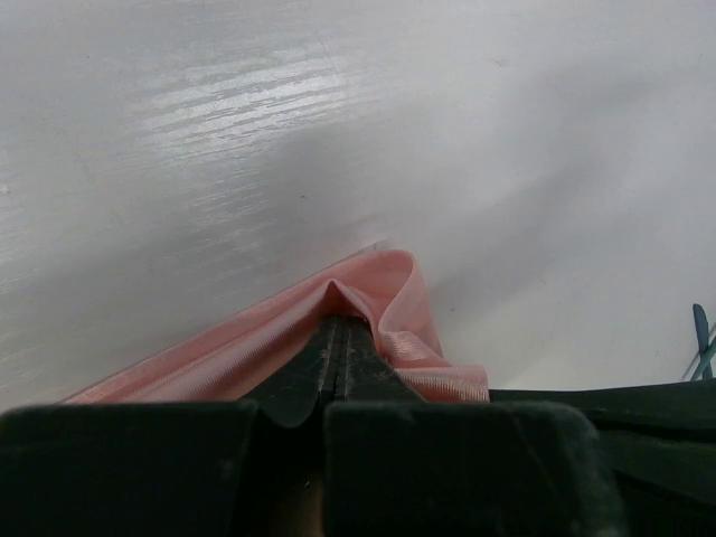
The napkin near (386,293) appears at a camera distance of 5.9 inches.
The direct distance between the spot at pixel (339,141) and the napkin near (386,293) works out to 2.1 inches.
In this image, the depth of the spot at pixel (144,226) is roughly 4.3 inches.
Measured from the camera, the spot at pixel (511,335) is 8.4 inches away.
The actual distance between the spot at pixel (44,352) and the spot at pixel (144,226) is close to 1.5 inches.
Comparing the spot at pixel (41,56) with the spot at pixel (628,237), the object at greater depth is the spot at pixel (628,237).
The spot at pixel (44,352) is farther from the camera than the spot at pixel (407,487) by 2.9 inches.
